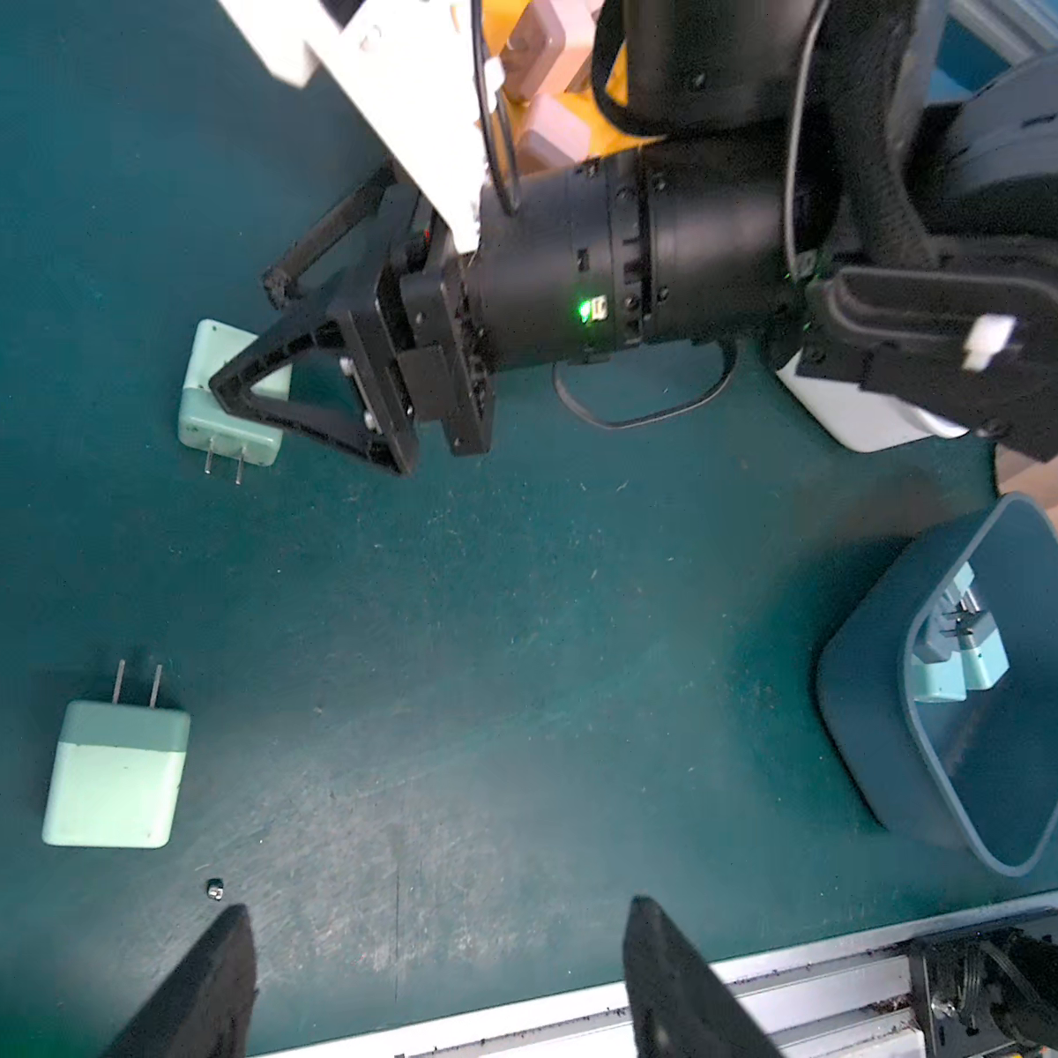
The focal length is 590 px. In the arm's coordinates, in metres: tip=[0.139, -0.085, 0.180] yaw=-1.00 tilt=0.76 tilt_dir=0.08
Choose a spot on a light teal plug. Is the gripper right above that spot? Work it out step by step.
Light teal plug: pixel (118, 765)
Spot straight below the gripper: (276, 758)
Error right in the image: about -0.057 m
Error up in the image: about 0.003 m
Image right, in the arm's axes = (cos(yaw), sin(yaw)) = (cos(-1.00), sin(-1.00)) = (0.540, -0.841)
Image up, in the arm's axes = (-sin(yaw), cos(yaw)) = (0.841, 0.540)
Move = error right * image right + error up * image up = -0.057 * (0.540, -0.841) + 0.003 * (0.841, 0.540) = (-0.028, 0.050) m
Target = tip + move = (0.139, -0.085) + (-0.028, 0.050) = (0.111, -0.035) m
Distance to move = sqrt((-0.028)^2 + 0.050^2) = 0.057 m
Lined up (within 0.02 m)? 0.057 >= 0.02, so no
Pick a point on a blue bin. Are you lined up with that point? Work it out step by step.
Blue bin: pixel (929, 765)
Spot straight below the gripper: (276, 758)
Error right in the image: about 0.352 m
Error up in the image: about -0.016 m
Image right, in the arm's axes = (cos(yaw), sin(yaw)) = (cos(-1.00), sin(-1.00)) = (0.540, -0.841)
Image up, in the arm's axes = (-sin(yaw), cos(yaw)) = (0.841, 0.540)
Move = error right * image right + error up * image up = 0.352 * (0.540, -0.841) + (-0.016) * (0.841, 0.540) = (0.177, -0.305) m
Target = tip + move = (0.139, -0.085) + (0.177, -0.305) = (0.316, -0.390) m
Distance to move = sqrt(0.177^2 + (-0.305)^2) = 0.353 m
Lined up (within 0.02 m)? 0.353 >= 0.02, so no
